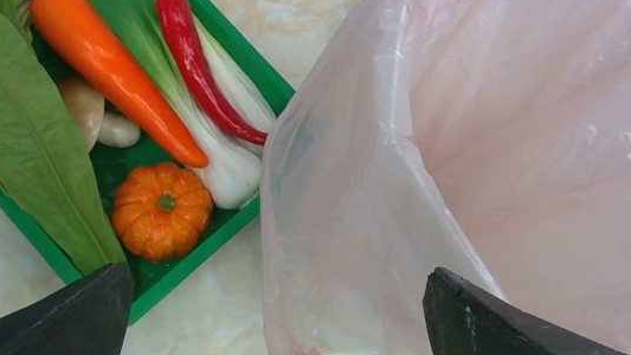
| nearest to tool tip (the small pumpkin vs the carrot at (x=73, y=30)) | The small pumpkin. |
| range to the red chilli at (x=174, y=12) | 40.4cm. |
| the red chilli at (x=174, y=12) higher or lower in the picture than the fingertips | Higher. |
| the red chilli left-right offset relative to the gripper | Left: 7.8cm. |
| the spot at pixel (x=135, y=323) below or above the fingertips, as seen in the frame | Below. |
